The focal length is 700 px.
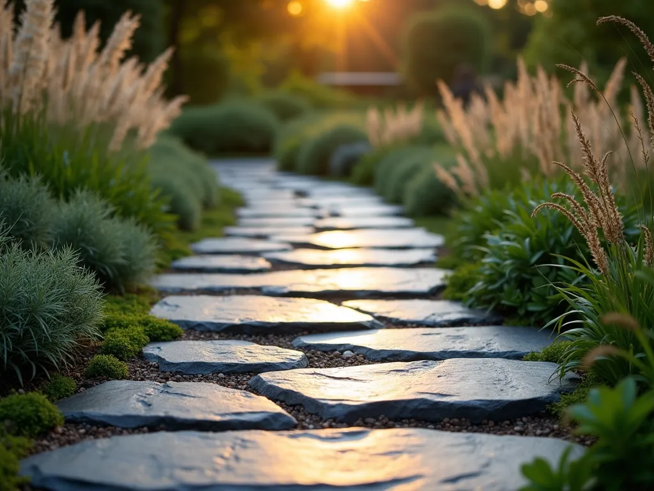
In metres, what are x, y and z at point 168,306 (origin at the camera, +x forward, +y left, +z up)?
(3.49, 0.78, -0.30)

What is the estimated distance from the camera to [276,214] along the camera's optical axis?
22.2 ft

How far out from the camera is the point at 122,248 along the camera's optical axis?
3.64 m

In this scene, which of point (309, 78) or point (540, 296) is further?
point (309, 78)

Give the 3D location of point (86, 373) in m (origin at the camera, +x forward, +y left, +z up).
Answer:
(2.54, 0.87, -0.46)

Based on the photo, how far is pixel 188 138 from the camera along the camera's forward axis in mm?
14789

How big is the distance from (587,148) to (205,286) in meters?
2.45

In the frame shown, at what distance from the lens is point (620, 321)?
153cm

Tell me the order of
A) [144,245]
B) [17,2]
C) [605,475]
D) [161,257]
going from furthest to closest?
[17,2], [161,257], [144,245], [605,475]

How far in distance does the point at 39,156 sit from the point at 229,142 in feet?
36.0

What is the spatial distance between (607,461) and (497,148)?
3764mm

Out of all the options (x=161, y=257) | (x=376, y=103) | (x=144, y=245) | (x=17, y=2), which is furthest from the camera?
(x=376, y=103)

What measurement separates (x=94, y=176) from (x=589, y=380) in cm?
310

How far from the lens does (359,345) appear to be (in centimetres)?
293

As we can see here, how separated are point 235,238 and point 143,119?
1.21 m

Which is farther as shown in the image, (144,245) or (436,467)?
(144,245)

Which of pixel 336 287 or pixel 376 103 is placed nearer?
pixel 336 287

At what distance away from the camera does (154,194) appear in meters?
4.88

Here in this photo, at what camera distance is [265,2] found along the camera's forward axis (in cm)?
2094

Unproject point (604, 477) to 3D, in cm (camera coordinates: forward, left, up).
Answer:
(164, -65, -54)

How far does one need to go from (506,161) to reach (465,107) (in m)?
7.38

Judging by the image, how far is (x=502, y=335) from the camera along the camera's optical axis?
120 inches

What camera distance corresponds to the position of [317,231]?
5875 millimetres
